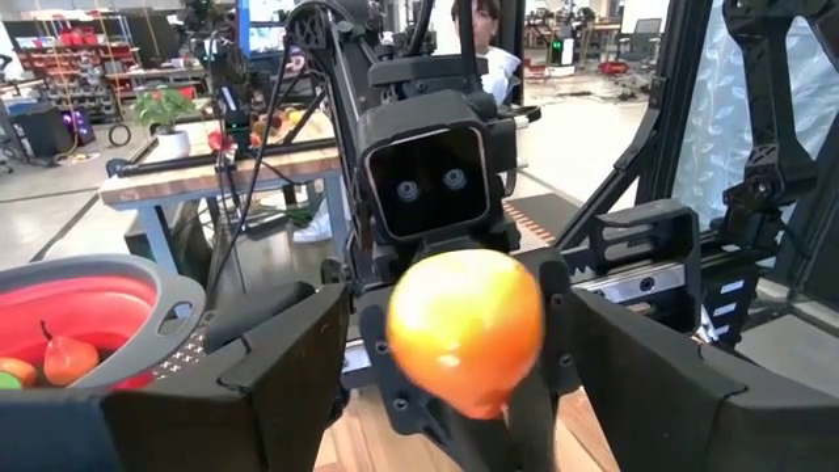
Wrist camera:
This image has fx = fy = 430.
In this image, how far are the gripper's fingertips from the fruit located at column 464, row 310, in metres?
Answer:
0.024 m.
